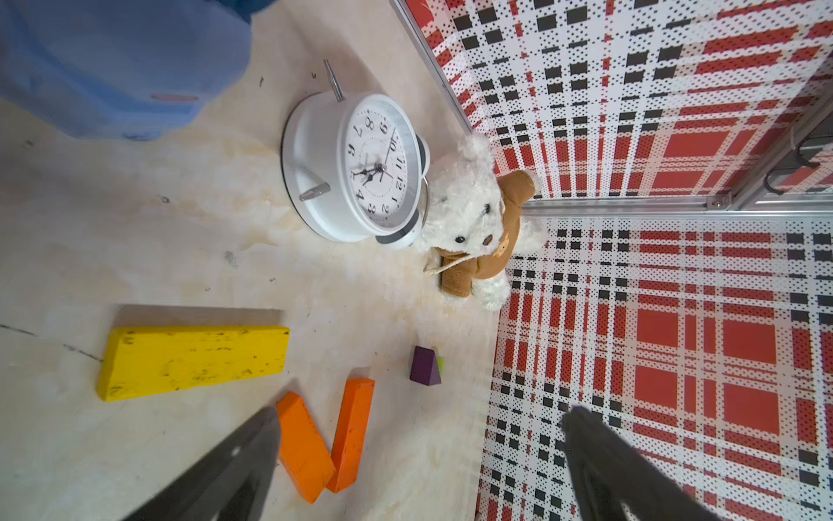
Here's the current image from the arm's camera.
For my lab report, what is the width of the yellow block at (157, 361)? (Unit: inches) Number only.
1.2
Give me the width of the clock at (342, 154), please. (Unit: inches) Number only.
4.6
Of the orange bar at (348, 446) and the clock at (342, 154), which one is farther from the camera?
orange bar
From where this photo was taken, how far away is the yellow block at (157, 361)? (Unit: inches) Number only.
5.7
